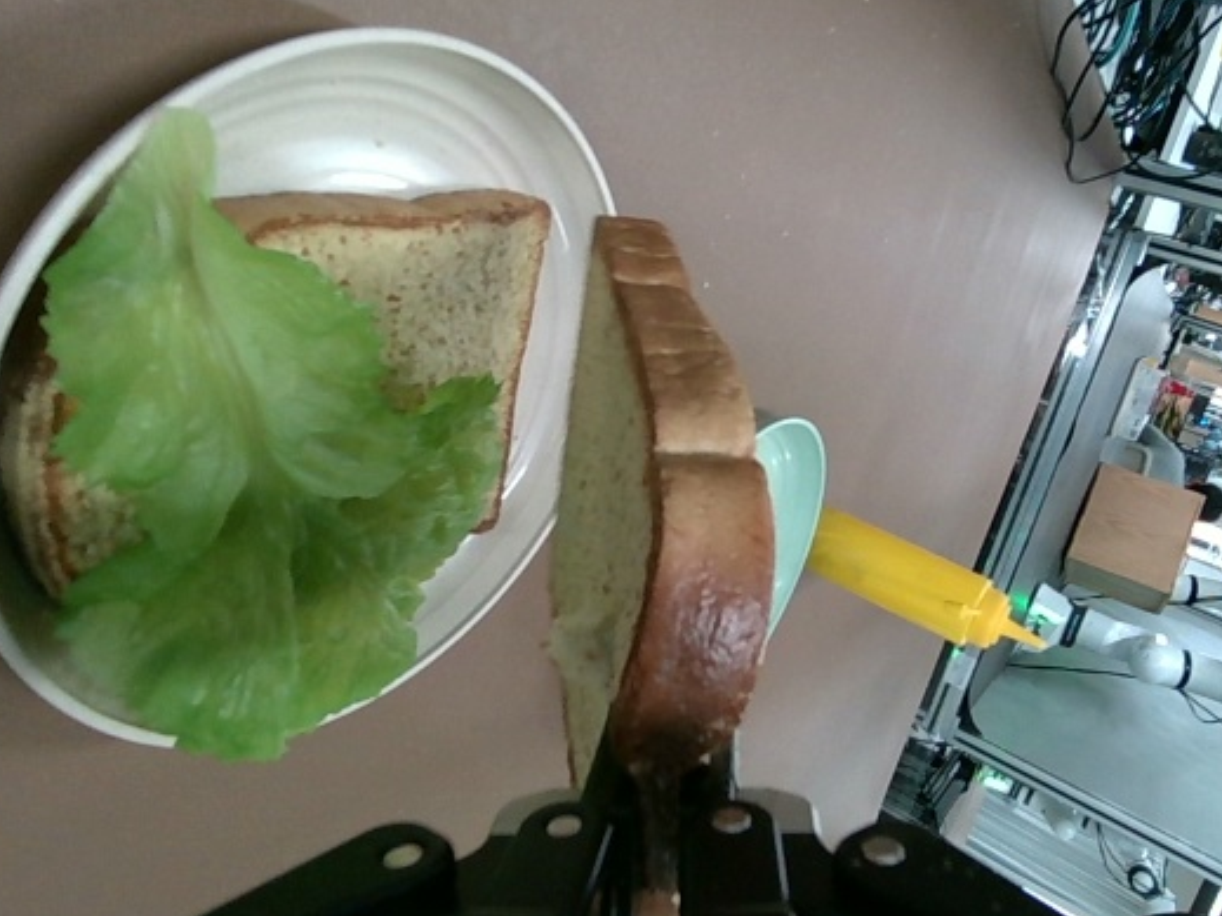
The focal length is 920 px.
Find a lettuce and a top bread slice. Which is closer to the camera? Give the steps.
Lettuce: at (297, 500), depth ≈ 22.2 cm
Top bread slice: at (662, 542), depth ≈ 12.4 cm
Comparison: 12.4 < 22.2
Closer: top bread slice
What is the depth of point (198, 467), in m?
0.20
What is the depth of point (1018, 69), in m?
0.73
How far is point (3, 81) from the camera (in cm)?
17.7
